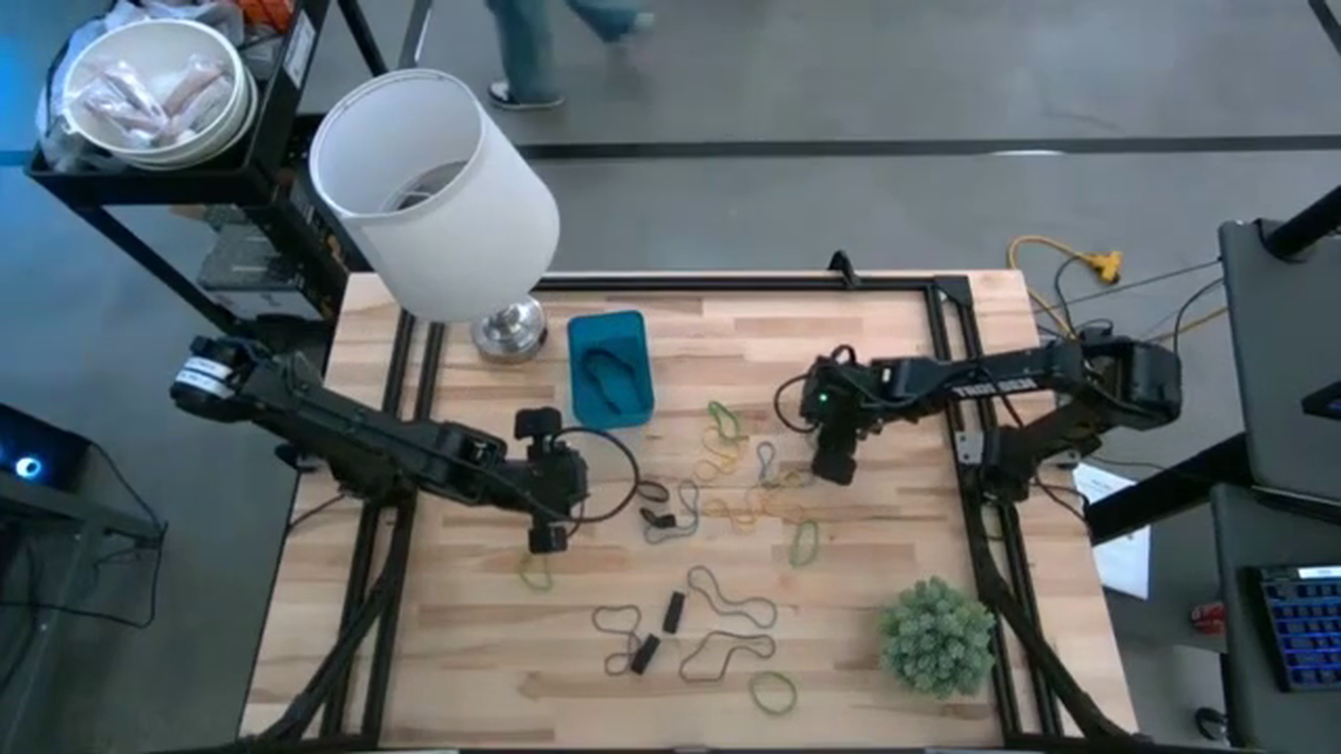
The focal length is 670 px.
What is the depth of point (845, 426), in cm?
96.2
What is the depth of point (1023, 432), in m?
0.87
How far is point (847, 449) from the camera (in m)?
0.99
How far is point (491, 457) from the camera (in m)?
0.75
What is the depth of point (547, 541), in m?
0.83
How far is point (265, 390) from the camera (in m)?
0.66
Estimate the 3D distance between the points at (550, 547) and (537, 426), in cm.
15.5
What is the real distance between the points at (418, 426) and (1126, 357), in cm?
75.5
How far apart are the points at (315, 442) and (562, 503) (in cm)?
31.2
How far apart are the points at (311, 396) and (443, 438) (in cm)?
13.7
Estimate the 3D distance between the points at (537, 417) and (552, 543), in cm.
16.2
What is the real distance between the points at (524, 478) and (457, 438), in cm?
8.8
